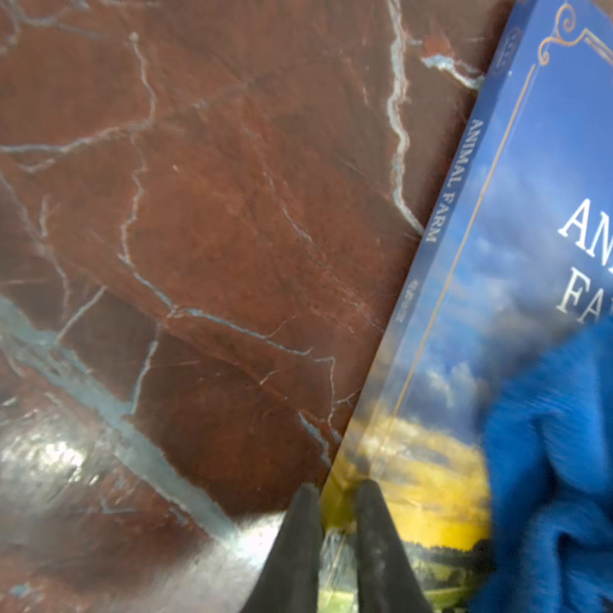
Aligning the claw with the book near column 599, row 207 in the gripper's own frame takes 9 centimetres to the right and 6 centimetres up.
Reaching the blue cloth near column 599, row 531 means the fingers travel 7 centimetres to the right, 1 centimetre down and 0 centimetres back.
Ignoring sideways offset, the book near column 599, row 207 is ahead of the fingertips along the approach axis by 5 centimetres.
